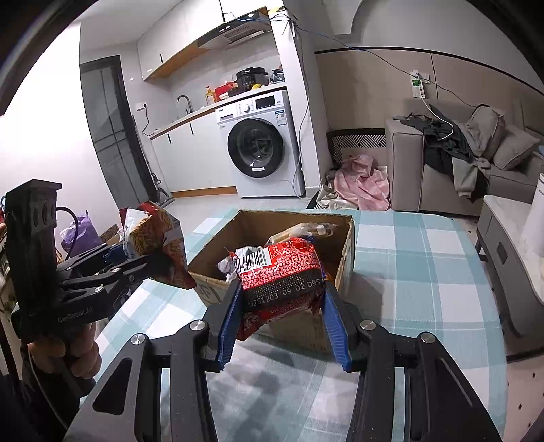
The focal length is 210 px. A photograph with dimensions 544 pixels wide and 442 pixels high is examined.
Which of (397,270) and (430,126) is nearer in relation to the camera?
(397,270)

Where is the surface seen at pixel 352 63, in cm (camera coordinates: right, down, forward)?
(70.1, -169.6, 144.7)

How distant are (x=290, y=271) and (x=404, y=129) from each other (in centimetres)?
137.2

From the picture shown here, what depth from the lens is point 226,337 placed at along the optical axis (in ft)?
0.232

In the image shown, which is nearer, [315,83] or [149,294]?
[149,294]

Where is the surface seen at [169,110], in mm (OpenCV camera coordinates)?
(-1707, -1904, 2426)

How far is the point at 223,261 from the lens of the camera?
0.322 meters

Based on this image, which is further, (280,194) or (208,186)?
(208,186)

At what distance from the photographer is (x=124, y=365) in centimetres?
4.7

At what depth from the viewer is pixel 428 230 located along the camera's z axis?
39.7cm

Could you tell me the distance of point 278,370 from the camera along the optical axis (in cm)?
23.7

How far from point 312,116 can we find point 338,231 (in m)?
1.534

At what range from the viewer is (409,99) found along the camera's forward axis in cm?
134.8

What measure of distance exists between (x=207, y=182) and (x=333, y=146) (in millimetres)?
1557

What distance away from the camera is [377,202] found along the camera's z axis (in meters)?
1.412

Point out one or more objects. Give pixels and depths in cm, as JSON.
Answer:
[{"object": "table", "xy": [425, 272], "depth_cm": 31.0}, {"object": "box", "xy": [347, 245], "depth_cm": 24.7}]

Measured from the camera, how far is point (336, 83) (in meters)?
1.656

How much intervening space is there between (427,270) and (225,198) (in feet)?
7.622
